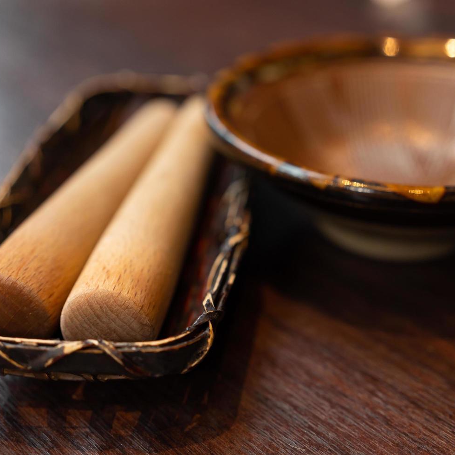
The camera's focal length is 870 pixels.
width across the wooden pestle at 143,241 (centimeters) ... 2.8
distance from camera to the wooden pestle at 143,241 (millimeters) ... 304
